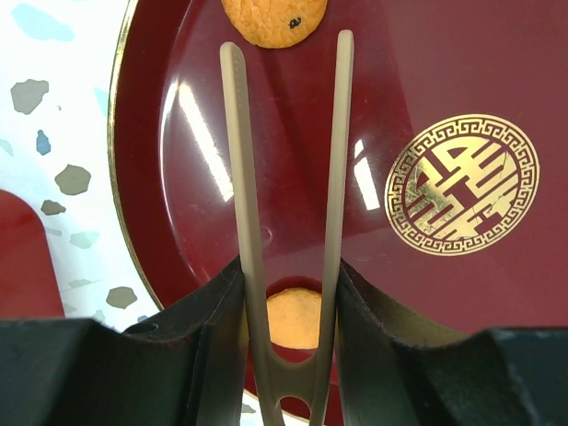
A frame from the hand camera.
> Please compare the surface at (x=543, y=267) and the surface at (x=191, y=38) and say which is nearer to the camera.
The surface at (x=191, y=38) is closer to the camera.
> Please compare the surface at (x=119, y=250) and the surface at (x=149, y=5) and say which is nearer to the camera.
The surface at (x=149, y=5) is closer to the camera.
> Please compare the surface at (x=444, y=260) and the surface at (x=434, y=51) and say which is nearer to the camera.
The surface at (x=434, y=51) is closer to the camera.
